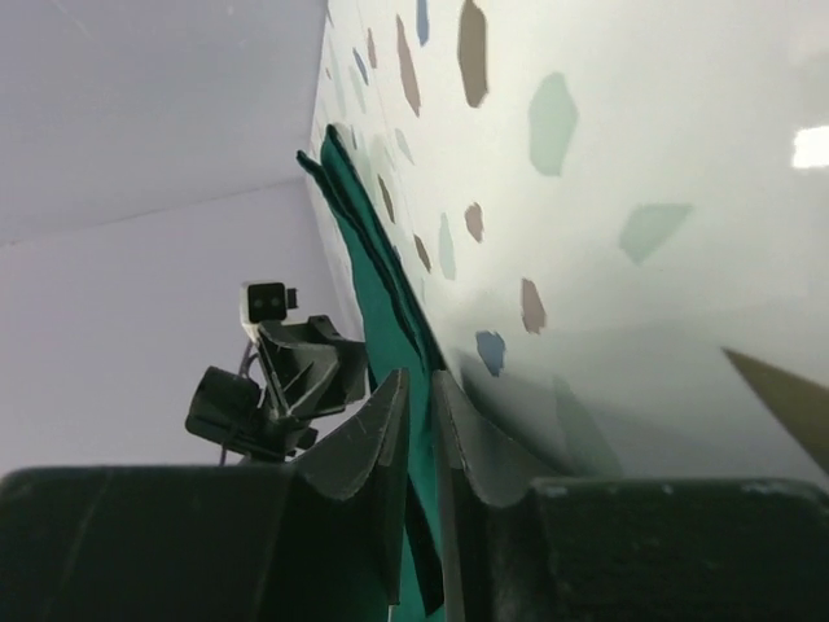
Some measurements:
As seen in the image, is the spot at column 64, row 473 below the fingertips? yes
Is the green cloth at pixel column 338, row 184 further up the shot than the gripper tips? yes
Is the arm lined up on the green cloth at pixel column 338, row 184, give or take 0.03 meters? no
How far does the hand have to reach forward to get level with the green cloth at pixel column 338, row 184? 12.9 centimeters
